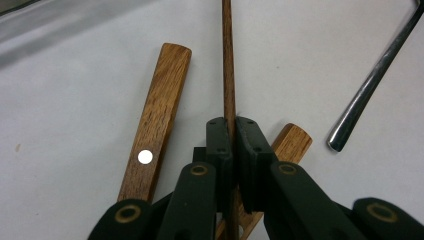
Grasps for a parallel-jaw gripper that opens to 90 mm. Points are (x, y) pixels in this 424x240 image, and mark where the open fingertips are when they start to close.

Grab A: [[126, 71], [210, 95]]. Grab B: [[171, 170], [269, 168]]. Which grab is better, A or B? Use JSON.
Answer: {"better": "A", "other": "misses"}

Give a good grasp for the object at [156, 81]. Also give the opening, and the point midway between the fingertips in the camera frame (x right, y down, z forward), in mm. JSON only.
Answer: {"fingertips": [[122, 107], [197, 125]], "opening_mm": 39, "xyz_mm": [-26, -2, 111]}

